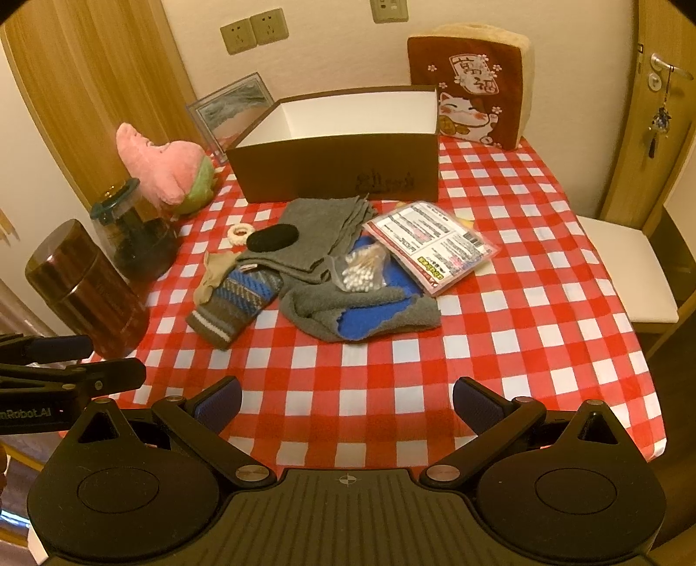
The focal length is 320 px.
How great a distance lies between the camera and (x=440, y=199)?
47.9 centimetres

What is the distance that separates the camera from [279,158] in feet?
1.54

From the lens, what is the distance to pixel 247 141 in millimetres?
532

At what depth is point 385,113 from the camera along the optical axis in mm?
592

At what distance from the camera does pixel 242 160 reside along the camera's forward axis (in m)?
0.49

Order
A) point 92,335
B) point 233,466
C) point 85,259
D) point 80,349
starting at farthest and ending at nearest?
1. point 92,335
2. point 85,259
3. point 80,349
4. point 233,466

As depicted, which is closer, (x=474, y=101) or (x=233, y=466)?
(x=233, y=466)

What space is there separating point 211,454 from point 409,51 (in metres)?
0.69

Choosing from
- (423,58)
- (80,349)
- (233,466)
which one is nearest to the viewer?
(233,466)

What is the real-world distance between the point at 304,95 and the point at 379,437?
2.168ft

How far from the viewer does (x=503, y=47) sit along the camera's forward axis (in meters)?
0.38

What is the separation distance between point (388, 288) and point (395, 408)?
0.439 feet

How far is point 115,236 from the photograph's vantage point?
40.3cm

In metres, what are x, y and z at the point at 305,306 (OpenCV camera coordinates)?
(-0.045, 0.005, 0.359)

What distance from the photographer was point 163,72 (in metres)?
0.56

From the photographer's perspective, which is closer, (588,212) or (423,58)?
(423,58)

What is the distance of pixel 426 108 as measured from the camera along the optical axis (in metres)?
0.56

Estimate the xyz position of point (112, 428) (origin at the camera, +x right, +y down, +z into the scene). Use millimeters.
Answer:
(-62, 34, 65)

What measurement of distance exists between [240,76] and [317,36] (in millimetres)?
236

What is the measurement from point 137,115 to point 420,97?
60.7 centimetres

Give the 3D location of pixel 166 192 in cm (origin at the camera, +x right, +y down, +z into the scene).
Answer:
(-31.6, -19.2, 48.7)

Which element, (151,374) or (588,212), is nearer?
(151,374)

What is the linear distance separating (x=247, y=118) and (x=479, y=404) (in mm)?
821
